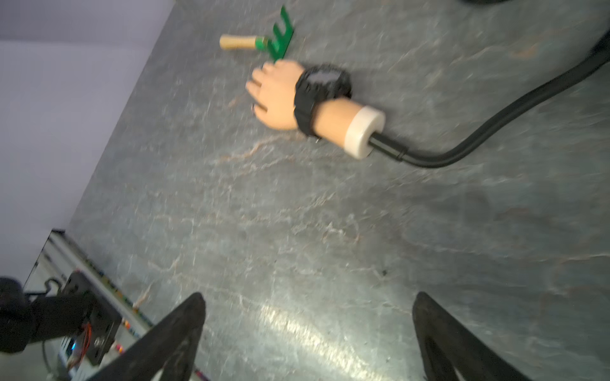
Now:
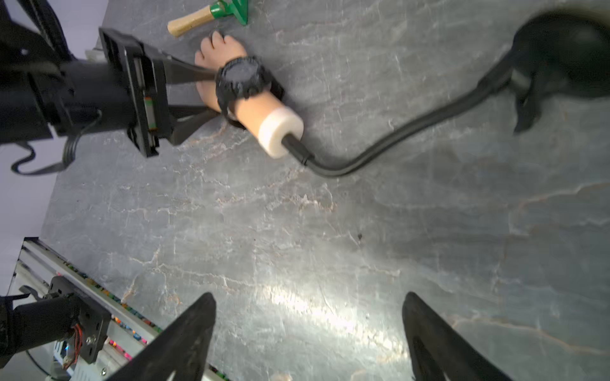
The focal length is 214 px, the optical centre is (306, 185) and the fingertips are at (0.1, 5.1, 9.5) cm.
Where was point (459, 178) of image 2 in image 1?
[492, 226]
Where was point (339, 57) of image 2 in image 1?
[373, 96]
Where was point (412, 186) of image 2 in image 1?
[442, 228]
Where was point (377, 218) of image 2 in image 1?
[403, 256]
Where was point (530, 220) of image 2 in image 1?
[570, 280]
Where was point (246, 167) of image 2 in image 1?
[274, 188]
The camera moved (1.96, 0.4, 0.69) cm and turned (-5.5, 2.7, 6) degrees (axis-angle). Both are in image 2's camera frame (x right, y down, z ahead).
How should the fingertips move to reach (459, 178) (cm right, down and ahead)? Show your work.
In image 1: (492, 226)
Lens distortion: small
Corrected for the turn = (492, 226) rotated by (5.5, -2.7, -6) degrees = (475, 186)
Disparity in x = 475 − 459 = 16 px
Pixels from centre = 475 − 306 = 169 px
Depth = (focal length × move right − pixels from centre × move ahead) ÷ disparity = (214 × 1.96 − 169 × 0.69) ÷ 16 = (419.44 − 116.61) ÷ 16 = 302.83 ÷ 16 = 18.9 cm
Right of the camera = (x − centre x) × depth ÷ focal length = (459 − 306) × 18.9 ÷ 214 = 13.5 cm
Down from the camera = (y − centre y) × depth ÷ focal length = (178 − 185) × 18.9 ÷ 214 = -0.6 cm
Offset = (right, down, depth) − fingertips = (13.5, -0.6, 18.9) − (0.1, 5.1, 9.5) = (13.4, -5.7, 9.4) cm
If I closed now, would that point be between the fingertips? no
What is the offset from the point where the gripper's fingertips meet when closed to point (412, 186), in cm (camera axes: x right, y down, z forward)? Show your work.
In image 1: (442, 228)
Lens distortion: small
Corrected for the turn = (442, 228) rotated by (5.5, -2.7, -6) degrees = (429, 193)
Disparity in x = 429 − 412 = 17 px
Pixels from centre = 429 − 306 = 123 px
Depth = (focal length × move right − pixels from centre × move ahead) ÷ disparity = (214 × 1.96 − 123 × 0.69) ÷ 17 = (419.44 − 84.87) ÷ 17 = 334.57 ÷ 17 = 19.7 cm
Right of the camera = (x − centre x) × depth ÷ focal length = (412 − 306) × 19.7 ÷ 214 = 9.8 cm
Down from the camera = (y − centre y) × depth ÷ focal length = (186 − 185) × 19.7 ÷ 214 = 0.1 cm
Offset = (right, down, depth) − fingertips = (9.8, 0.1, 19.7) − (0.1, 5.1, 9.5) = (9.7, -5.0, 10.2) cm
If I closed now, would that point be between the fingertips? no
